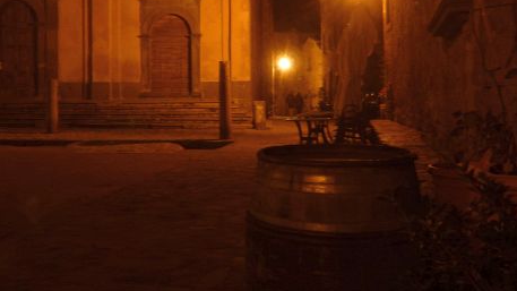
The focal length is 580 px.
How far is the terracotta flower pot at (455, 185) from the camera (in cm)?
278.3
